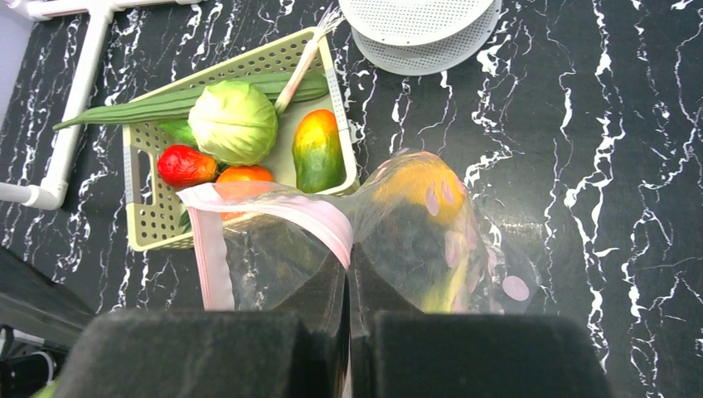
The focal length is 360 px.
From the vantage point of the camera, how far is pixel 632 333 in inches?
13.77

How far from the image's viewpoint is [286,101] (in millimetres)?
460

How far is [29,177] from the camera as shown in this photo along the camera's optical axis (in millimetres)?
628

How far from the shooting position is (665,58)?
391 millimetres

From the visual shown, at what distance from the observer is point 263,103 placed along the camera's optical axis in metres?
0.41

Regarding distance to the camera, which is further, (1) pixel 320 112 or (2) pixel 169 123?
(2) pixel 169 123

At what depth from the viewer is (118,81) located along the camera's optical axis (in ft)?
2.02

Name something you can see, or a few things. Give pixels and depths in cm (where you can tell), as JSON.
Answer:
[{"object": "basket", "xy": [344, 130], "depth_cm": 38.6}, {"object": "red pepper", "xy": [186, 165], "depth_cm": 47.8}, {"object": "leek", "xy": [178, 101], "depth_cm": 45.9}, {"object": "cabbage", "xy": [232, 122], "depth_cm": 39.1}, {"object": "zipper strip", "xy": [286, 209]}, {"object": "orange-and-green fruit", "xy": [317, 151], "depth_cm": 42.1}]

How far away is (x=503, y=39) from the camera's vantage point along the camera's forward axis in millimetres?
445

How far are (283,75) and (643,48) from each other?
0.42m

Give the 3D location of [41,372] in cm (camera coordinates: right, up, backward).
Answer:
(-43.8, -24.0, -50.2)

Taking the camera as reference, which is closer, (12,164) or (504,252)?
(504,252)

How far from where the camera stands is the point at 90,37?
620mm

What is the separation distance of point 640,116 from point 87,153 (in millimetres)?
790

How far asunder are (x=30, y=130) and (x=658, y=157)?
95.9 centimetres

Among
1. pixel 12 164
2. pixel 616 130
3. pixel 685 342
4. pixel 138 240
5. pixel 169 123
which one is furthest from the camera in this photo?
pixel 12 164

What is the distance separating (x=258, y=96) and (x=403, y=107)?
181 mm

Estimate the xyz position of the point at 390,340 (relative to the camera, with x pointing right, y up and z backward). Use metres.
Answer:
(0.004, -0.013, -0.034)
